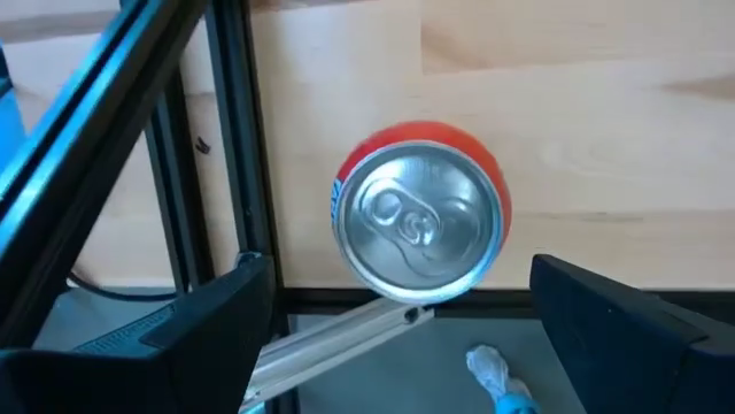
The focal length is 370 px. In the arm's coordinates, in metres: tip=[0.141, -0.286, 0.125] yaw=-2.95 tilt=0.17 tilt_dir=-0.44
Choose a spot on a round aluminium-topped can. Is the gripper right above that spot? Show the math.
Round aluminium-topped can: pixel (422, 197)
Going straight down, the gripper lands at: (407, 255)
Gap right in the image ≈ 0.004 m
Gap up in the image ≈ 0.020 m
Image right, in the arm's axes = (cos(yaw), sin(yaw)) = (cos(-2.95), sin(-2.95)) = (-0.982, -0.190)
Image up, in the arm's axes = (-sin(yaw), cos(yaw)) = (0.190, -0.982)
Move = gap right · image right + gap up · image up = 0.004 · (-0.982, -0.190) + 0.020 · (0.190, -0.982) = (0.000, -0.020) m
New position = tip + move = (0.141, -0.286) + (0.000, -0.020) = (0.141, -0.306) m
Distance to move = √(0.000² + (-0.020)²) = 0.02000 m
Lined up (within 0.02 m)? 0.02000 ≥ 0.02, so no
